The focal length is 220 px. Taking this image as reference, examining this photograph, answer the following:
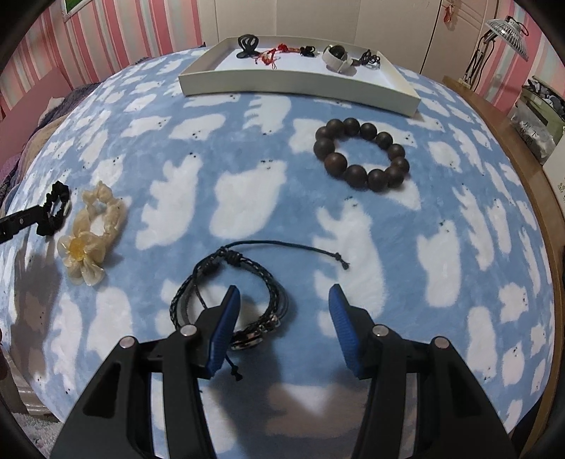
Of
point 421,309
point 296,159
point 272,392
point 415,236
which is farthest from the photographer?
point 296,159

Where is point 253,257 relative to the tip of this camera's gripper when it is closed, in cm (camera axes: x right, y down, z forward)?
(-2.1, -2.0, 1.4)

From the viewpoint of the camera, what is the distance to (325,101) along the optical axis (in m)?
0.238

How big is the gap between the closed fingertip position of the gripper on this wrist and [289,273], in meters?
0.015

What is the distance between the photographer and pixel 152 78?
0.291 metres

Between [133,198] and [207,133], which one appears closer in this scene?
[133,198]

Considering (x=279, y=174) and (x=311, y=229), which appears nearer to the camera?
(x=311, y=229)

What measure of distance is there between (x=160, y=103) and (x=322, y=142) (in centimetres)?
24.8

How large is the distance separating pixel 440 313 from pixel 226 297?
6.05 inches

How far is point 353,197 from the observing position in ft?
0.554

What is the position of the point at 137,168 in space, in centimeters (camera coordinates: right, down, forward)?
(-15.0, -6.5, 18.0)

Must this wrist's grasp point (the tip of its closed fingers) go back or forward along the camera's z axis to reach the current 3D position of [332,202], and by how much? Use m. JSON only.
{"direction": "forward", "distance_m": 0.037}

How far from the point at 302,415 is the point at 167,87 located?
1.457 feet

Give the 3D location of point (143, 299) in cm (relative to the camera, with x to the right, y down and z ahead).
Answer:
(-9.8, 4.8, 12.4)

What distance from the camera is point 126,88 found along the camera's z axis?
284 millimetres

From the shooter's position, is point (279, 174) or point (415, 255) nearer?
point (415, 255)

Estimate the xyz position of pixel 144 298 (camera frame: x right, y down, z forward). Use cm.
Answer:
(-9.7, 4.7, 12.5)

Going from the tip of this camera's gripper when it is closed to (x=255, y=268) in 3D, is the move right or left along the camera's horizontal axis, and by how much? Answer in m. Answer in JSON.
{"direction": "left", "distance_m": 0.018}

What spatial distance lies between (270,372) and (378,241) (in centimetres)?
11.7

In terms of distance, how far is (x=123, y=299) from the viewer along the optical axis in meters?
0.122

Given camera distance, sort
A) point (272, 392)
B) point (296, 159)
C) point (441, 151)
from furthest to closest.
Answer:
point (441, 151) > point (296, 159) > point (272, 392)

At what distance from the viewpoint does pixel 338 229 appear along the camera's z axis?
155 mm

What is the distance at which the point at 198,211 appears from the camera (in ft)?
0.518

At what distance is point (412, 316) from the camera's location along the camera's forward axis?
127mm

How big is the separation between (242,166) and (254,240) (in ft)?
0.239

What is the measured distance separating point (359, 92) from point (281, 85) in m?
0.099

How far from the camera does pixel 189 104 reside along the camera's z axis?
0.762 feet
